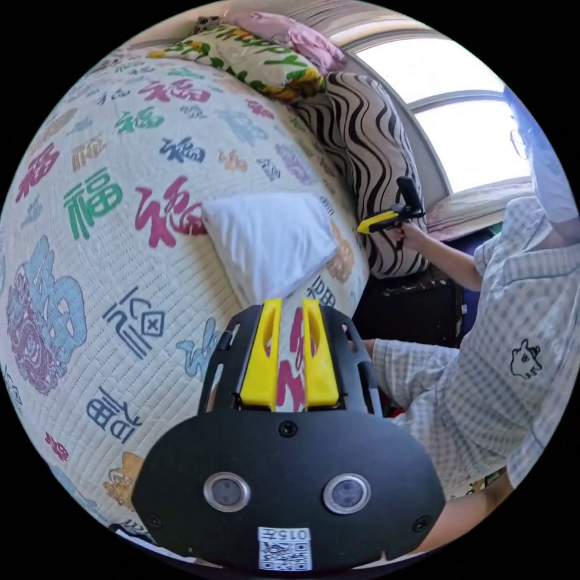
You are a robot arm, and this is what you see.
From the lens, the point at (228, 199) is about 8.5 in away.
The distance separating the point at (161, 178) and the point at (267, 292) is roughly 9.4 in.
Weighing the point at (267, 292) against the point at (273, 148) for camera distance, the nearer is the point at (267, 292).
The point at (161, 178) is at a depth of 6.2 in.
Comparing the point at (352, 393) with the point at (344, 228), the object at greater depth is the point at (344, 228).
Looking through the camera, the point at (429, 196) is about 27.0 in away.
